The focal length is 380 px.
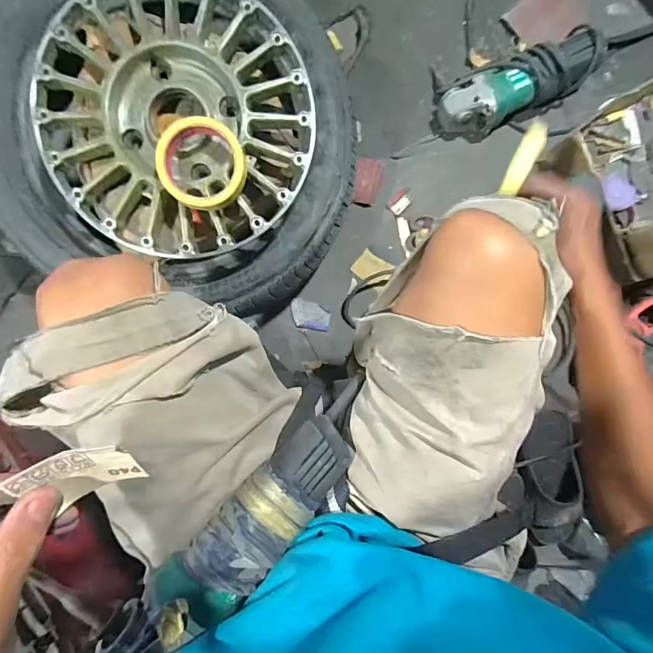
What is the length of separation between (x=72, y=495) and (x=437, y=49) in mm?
828

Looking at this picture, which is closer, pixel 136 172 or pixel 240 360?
pixel 240 360

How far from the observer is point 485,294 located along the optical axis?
295mm

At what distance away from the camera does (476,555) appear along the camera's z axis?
1.070 feet

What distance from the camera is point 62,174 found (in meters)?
0.467

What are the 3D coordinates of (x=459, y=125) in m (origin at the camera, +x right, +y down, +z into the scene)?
(0.226, -0.337, 0.674)

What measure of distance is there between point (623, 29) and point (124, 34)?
0.832 m

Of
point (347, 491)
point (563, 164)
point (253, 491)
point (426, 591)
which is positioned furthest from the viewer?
point (563, 164)

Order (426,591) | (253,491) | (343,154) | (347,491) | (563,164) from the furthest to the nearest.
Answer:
1. (563,164)
2. (343,154)
3. (347,491)
4. (253,491)
5. (426,591)

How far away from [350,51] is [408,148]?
18.4 centimetres

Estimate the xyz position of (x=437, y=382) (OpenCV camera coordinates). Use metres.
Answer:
(0.092, 0.048, 0.311)

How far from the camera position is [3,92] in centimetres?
52.2

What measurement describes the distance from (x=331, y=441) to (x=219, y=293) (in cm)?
28.4

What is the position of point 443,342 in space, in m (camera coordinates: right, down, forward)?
(0.092, 0.014, 0.300)

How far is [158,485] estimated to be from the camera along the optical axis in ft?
1.013

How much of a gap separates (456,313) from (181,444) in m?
0.245

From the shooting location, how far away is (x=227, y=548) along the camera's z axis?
312mm

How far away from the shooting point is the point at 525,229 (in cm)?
28.1

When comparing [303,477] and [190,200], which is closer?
[303,477]

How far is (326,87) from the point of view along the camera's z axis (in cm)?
54.7

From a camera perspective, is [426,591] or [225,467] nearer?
[426,591]

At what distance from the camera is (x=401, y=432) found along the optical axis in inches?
12.97

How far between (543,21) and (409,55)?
0.799 ft
